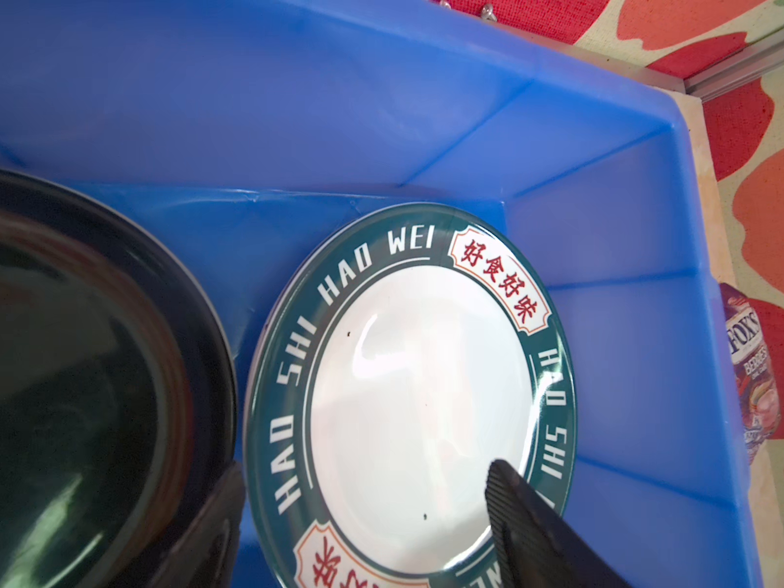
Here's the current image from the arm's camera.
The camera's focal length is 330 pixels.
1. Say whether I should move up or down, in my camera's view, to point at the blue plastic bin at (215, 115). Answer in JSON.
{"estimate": "up"}
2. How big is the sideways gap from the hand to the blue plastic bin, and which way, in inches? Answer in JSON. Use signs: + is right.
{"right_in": -1.7}
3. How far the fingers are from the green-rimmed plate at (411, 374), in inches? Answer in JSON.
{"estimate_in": 3.0}
